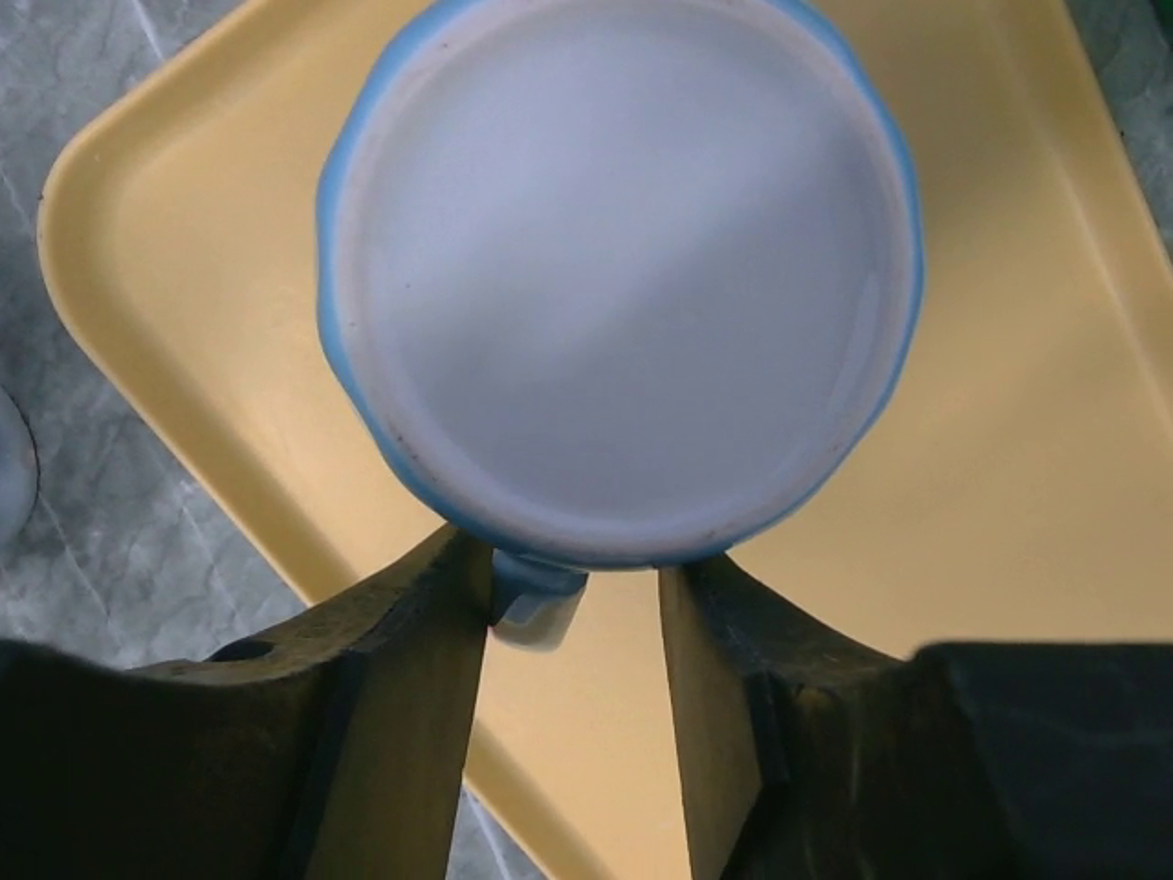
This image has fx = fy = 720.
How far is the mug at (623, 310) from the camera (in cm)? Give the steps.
Physical size ≈ 7.4 cm
Endpoints: (319, 310), (919, 310)
Size in pixels = 919 - 319 = 600 px
Depth = focal length × physical size / size in pixels = 720 × 7.4 / 600 = 8.9 cm
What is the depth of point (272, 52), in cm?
15.6
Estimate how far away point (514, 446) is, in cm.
8.9
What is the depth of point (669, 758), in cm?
21.2
